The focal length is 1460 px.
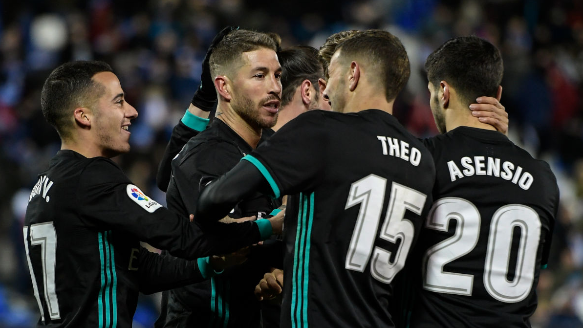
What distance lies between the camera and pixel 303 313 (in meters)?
6.09

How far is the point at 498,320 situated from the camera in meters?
6.62

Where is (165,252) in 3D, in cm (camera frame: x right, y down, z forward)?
(-74, 52, 858)

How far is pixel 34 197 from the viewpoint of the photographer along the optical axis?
7.09 metres

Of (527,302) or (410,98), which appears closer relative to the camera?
(527,302)

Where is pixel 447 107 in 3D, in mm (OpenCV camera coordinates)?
(775, -279, 7231)

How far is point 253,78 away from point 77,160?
1.46m

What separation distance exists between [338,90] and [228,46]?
1672 millimetres

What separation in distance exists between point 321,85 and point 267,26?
1610 cm

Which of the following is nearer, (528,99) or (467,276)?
(467,276)

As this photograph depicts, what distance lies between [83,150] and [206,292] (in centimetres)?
108

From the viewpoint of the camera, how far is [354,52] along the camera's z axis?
6.67 metres

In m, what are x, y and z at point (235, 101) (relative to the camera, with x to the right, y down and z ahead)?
(-0.31, -0.35, 8.13)

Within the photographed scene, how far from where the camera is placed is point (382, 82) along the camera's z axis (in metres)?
6.62

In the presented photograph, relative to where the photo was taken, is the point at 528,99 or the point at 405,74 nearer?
the point at 405,74

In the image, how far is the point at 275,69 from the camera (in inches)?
328

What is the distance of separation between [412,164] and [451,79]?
947 millimetres

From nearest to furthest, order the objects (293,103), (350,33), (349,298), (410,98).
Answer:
(349,298) → (350,33) → (293,103) → (410,98)

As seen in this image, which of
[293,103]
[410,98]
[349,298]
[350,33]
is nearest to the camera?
[349,298]

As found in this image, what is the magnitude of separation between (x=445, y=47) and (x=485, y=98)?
0.36 meters

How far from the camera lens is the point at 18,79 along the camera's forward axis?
21.2 metres

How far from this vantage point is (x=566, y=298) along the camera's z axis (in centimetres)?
1745

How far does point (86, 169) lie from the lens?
22.6 ft
